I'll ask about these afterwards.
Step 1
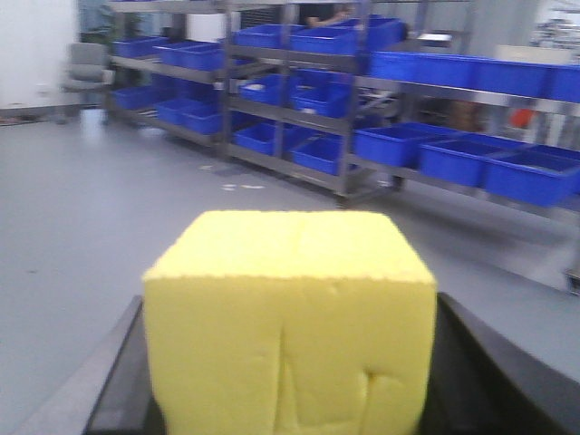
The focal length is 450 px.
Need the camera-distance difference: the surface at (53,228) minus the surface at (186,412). 2.33 metres.
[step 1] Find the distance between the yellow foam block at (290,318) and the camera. 0.08 metres.
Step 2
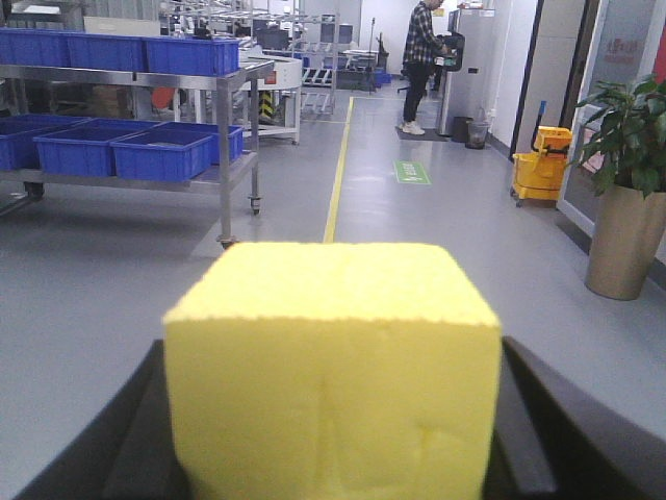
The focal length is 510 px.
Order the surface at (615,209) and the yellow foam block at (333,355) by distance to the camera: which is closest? The yellow foam block at (333,355).
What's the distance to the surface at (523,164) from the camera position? 3.59 metres.
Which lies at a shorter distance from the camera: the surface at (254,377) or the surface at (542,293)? The surface at (254,377).
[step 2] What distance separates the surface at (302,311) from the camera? 0.07 metres.
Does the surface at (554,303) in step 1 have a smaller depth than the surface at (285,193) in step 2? Yes.
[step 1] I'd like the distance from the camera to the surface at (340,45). 2.71 metres.
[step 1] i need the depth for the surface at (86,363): 0.09 metres.
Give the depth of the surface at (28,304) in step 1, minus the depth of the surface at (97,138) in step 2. -0.96 metres.
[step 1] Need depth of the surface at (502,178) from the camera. 2.09 metres.
